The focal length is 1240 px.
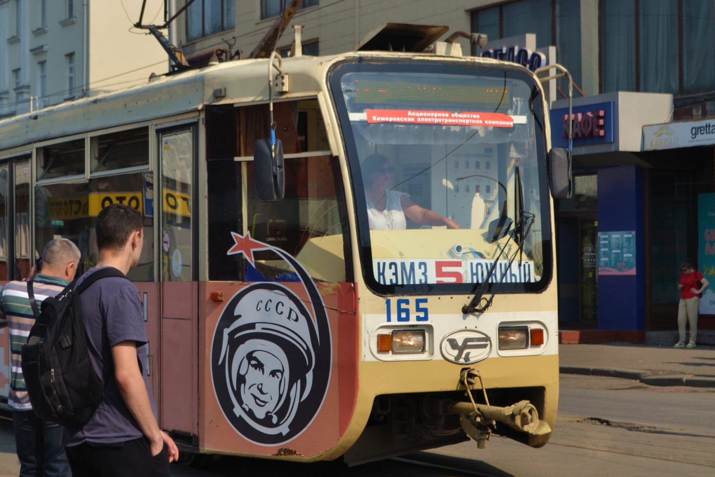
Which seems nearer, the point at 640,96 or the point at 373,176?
the point at 373,176

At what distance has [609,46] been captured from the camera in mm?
24881

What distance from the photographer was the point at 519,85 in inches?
339

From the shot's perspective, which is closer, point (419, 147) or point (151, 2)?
point (419, 147)

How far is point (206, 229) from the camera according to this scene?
340 inches

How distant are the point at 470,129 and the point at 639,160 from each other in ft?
52.5

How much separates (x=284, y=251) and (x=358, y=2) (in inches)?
881

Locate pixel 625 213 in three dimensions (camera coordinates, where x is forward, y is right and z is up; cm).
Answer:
(2430, 526, 49)

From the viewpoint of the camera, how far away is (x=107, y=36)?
45.1 metres

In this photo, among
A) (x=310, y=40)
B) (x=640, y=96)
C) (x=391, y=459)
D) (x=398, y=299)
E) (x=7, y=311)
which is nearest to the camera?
(x=7, y=311)

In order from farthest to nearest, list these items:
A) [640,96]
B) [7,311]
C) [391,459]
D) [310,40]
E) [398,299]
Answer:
[310,40] > [640,96] > [391,459] > [398,299] > [7,311]

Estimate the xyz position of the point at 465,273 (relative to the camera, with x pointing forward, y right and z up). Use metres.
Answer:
(8.13, 0.71, -0.23)

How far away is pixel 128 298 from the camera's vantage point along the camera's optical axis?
4.43 meters

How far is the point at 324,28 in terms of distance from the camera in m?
31.1

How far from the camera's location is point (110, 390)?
4.44m

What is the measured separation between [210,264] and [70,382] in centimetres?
423

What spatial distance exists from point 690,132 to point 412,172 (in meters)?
15.3

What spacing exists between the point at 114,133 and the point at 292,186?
2.19 metres

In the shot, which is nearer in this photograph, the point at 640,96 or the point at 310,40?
the point at 640,96

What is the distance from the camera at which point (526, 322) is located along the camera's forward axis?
8.38 metres

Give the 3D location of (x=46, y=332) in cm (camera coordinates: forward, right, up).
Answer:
(453, -113, -34)

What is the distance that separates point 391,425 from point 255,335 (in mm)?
1121

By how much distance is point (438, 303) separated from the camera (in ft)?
26.3
